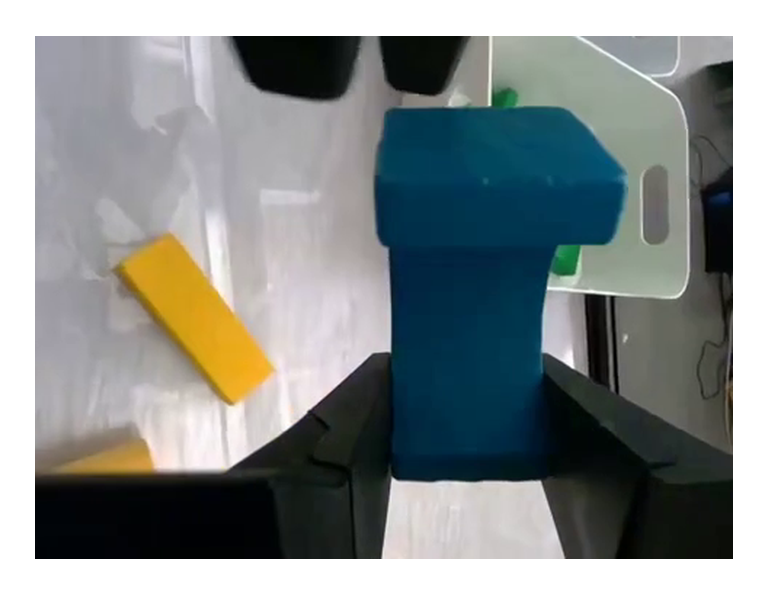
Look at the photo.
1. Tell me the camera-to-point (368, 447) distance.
74mm.
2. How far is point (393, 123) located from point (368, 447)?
50mm.
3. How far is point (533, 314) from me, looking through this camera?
78mm.
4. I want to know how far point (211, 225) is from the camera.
224mm.
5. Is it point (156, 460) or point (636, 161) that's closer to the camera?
Point (156, 460).
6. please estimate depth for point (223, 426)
224mm.
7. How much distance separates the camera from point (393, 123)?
72mm.
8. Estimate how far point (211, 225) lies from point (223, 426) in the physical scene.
94mm.
